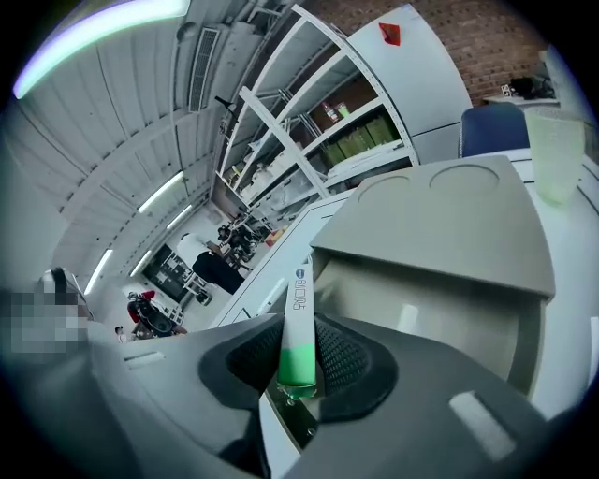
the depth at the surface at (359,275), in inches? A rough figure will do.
6 inches.
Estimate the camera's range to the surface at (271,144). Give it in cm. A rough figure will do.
180 centimeters.
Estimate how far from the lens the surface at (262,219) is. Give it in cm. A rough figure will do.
308 centimeters.
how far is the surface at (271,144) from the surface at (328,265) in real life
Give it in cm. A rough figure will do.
220 centimeters.
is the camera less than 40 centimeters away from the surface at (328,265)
Yes.
